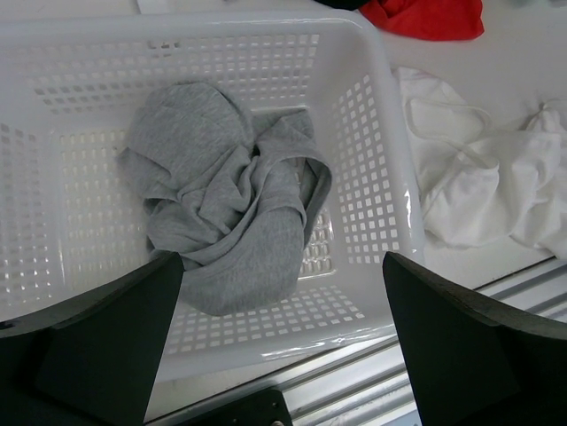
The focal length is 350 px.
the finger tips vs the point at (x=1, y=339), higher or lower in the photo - Higher.
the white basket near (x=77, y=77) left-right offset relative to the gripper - Left by 17.4 centimeters.
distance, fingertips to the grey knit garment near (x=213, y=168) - 14.0 centimeters.
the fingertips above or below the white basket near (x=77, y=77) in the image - Below.
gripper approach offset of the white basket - 19.4 centimeters.
